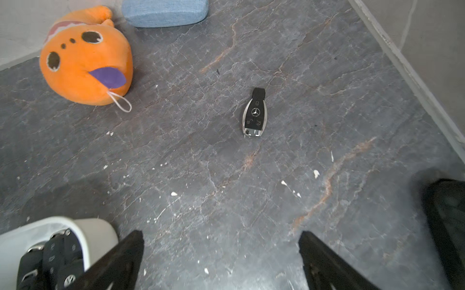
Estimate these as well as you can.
How far does the silver-and-black fob at (254, 117) extend at its longest? The longest side of the silver-and-black fob at (254, 117) is approximately 0.07 meters.
the silver-and-black fob at (254, 117) broader than 0.076 meters
(yes/no) no
How far does the camera sit from the silver-and-black fob at (254, 117)? The distance from the camera to the silver-and-black fob at (254, 117) is 0.24 meters.
